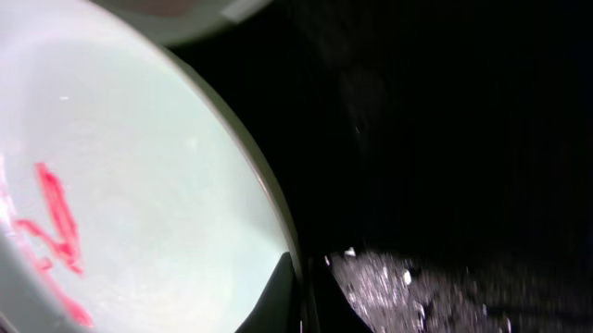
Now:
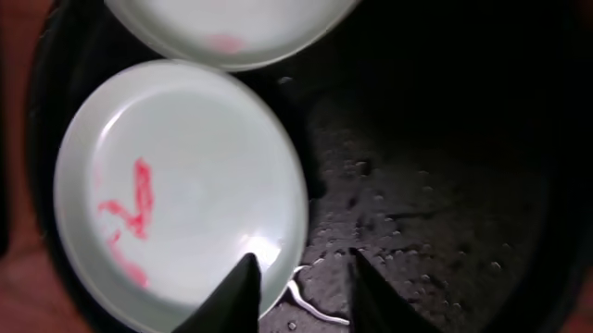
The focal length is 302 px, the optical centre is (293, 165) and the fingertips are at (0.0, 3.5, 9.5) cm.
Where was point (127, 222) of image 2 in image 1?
[53, 248]
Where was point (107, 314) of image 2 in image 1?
out of view
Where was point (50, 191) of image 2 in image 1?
out of view
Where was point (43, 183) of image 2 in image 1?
out of view
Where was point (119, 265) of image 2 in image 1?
[54, 301]
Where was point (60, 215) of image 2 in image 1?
out of view
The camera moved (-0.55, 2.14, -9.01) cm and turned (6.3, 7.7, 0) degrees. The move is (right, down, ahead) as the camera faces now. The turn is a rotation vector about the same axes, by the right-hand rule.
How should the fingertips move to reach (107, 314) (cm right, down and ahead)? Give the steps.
In image 1: out of view, so can't triangulate
Estimated depth ≈ 22.6 cm
Right of the camera ≈ -14.2 cm
Down from the camera ≈ 11.3 cm
From the fingertips = (right, down, depth) − fingertips = (-14.2, 11.3, 22.6) − (0.0, 3.5, 9.5) = (-14.2, 7.8, 13.1) cm
Between the fingers? no
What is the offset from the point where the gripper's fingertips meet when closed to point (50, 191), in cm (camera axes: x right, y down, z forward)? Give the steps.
In image 1: out of view, so can't triangulate
Estimated depth ≈ 22.9 cm
Right of the camera ≈ -18.7 cm
Down from the camera ≈ 2.0 cm
From the fingertips = (right, down, depth) − fingertips = (-18.7, 2.0, 22.9) − (0.0, 3.5, 9.5) = (-18.7, -1.5, 13.4) cm
Between the fingers? no
